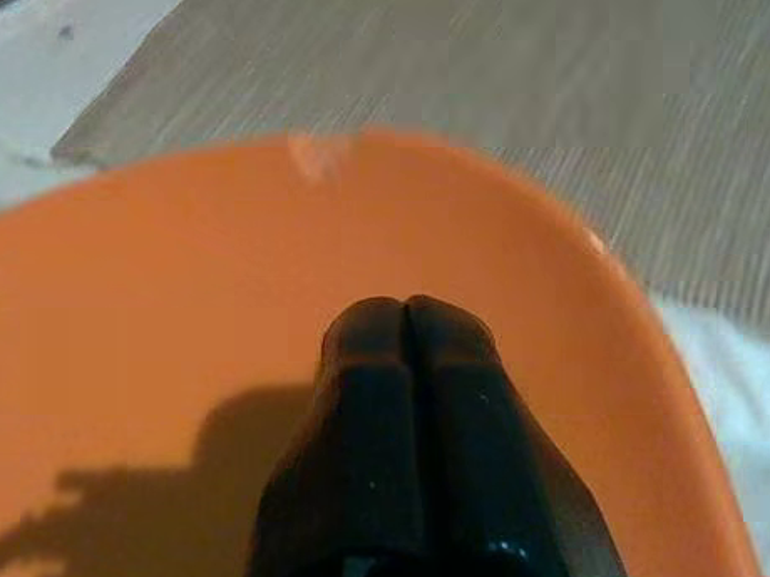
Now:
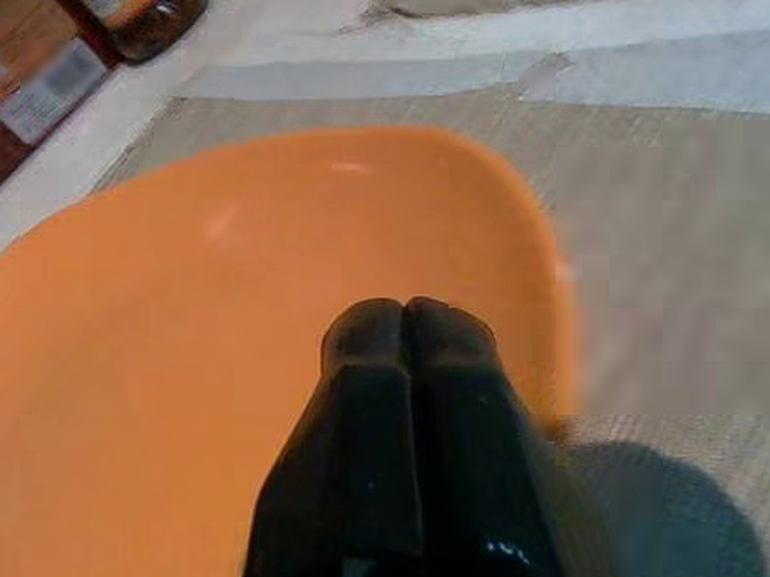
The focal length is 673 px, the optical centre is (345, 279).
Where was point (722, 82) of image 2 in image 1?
hidden
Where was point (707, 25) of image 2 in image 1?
hidden
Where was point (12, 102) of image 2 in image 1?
out of view
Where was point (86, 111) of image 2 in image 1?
out of view
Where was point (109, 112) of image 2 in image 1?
out of view
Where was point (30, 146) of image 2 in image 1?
out of view
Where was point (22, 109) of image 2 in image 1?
out of view
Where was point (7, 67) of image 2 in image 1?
out of view
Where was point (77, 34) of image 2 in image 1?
out of view
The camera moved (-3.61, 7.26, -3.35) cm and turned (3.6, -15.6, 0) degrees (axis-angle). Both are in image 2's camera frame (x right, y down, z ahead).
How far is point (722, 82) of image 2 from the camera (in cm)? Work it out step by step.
Same point in image 1: hidden, so can't triangulate
Depth by eye ~ 13.6 cm
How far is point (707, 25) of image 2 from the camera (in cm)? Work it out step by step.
Same point in image 1: hidden, so can't triangulate
Depth by eye ~ 14.8 cm
